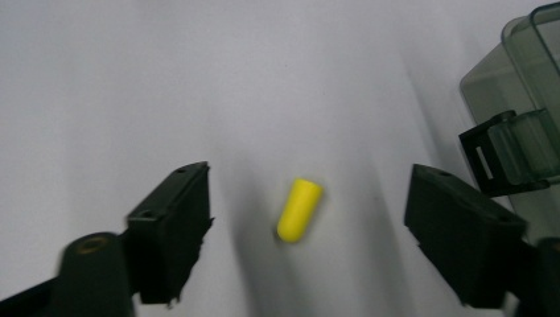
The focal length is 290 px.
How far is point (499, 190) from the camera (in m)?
0.101
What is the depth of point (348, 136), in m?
0.125
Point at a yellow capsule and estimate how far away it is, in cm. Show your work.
Position in the image: (300, 210)
Edge pixels: (287, 240), (310, 181)
Apparent size = sqrt((310 - 287)^2 + (240 - 181)^2) = 63 px
True size: about 2.4 cm
Distance from the camera = focal length * true size / apparent size = 290 * 2.4 / 63 = 11.0 cm
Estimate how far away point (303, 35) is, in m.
0.138
